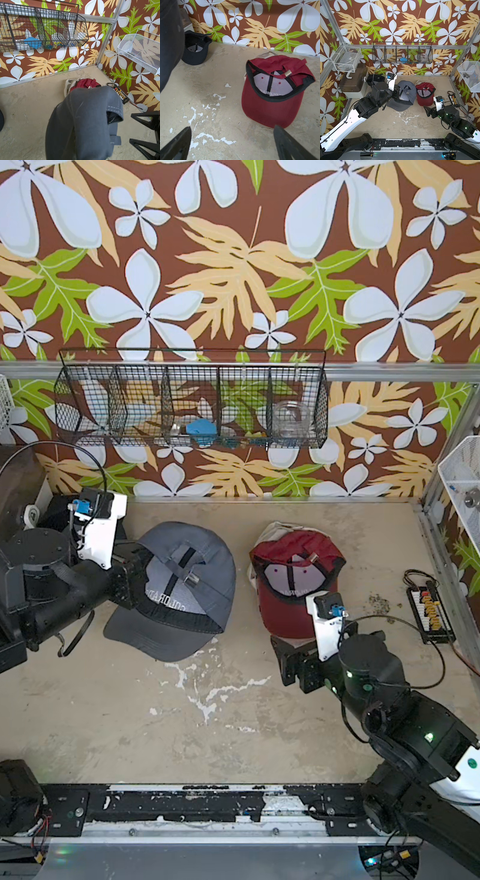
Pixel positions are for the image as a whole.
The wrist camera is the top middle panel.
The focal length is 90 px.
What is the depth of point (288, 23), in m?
0.472
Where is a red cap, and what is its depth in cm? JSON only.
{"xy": [270, 111], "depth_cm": 28.6}
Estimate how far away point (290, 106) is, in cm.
26.2
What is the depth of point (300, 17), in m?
0.434
